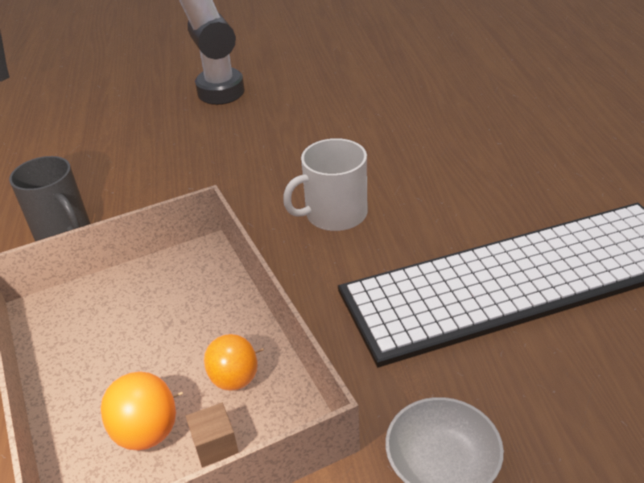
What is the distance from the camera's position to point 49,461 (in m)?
0.702

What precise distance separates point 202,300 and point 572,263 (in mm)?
459

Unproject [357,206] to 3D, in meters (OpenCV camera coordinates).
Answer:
(0.047, -0.047, 0.942)

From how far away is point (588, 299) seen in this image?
0.821 meters

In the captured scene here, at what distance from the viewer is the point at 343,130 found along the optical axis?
1.151 m

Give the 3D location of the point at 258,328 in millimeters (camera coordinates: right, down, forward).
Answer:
(-76, 102, 824)

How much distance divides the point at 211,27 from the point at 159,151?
0.223 metres

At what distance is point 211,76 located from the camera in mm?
1220

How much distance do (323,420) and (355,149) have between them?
0.433 metres

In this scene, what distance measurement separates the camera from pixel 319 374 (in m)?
0.721

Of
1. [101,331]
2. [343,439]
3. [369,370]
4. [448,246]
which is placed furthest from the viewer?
[448,246]

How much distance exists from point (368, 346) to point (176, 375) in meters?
0.217

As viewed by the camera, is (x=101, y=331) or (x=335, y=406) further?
(x=101, y=331)

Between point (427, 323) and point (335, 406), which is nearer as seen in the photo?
point (335, 406)

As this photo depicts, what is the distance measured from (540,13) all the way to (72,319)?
44.49 inches

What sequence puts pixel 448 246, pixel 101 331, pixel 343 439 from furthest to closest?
1. pixel 448 246
2. pixel 101 331
3. pixel 343 439

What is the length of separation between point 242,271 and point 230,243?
0.057m

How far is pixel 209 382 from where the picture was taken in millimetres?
767

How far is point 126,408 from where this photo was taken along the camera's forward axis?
2.167ft

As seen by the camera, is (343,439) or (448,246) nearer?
(343,439)

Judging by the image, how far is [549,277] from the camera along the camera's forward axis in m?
0.842

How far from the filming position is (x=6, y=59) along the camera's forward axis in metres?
1.432

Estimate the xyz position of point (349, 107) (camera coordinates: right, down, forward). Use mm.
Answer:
(48, -232, 1208)
